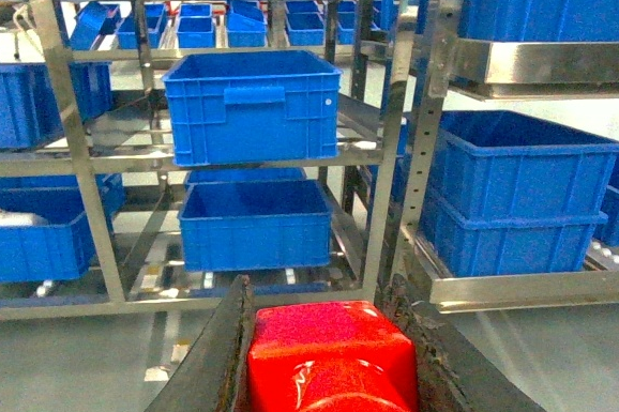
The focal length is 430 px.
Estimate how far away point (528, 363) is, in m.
1.255
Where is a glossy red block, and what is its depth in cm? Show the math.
Location: (331, 367)
Endpoints: (247, 371), (416, 371)
Size in the image = 416 - 247 = 169 px
True size ~ 3.1 cm
Distance from the camera = focal length * true size / size in the image = 430 * 3.1 / 169 = 7.9 cm
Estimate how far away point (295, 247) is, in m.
1.201
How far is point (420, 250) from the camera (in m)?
1.154
